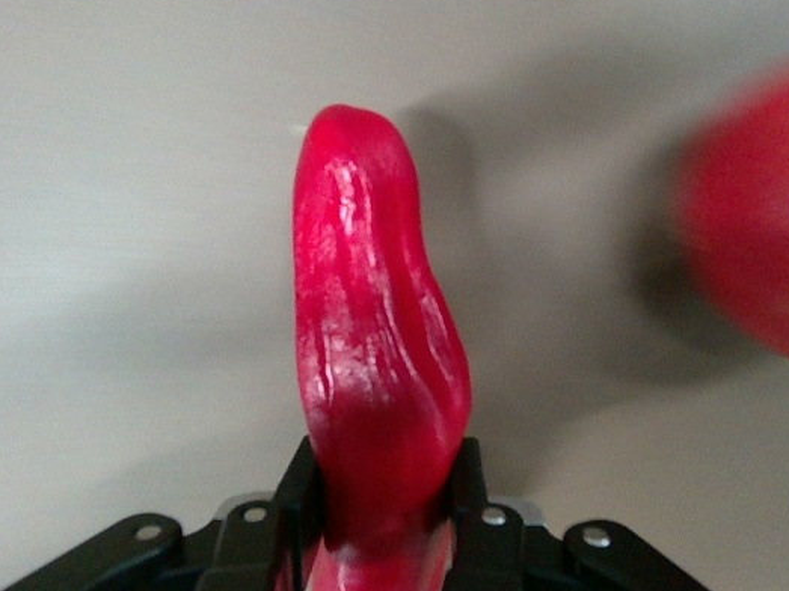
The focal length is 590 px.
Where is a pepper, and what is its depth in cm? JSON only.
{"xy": [382, 364], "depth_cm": 12.6}
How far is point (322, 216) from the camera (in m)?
0.13
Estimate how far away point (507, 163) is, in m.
0.17
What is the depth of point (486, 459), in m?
0.19
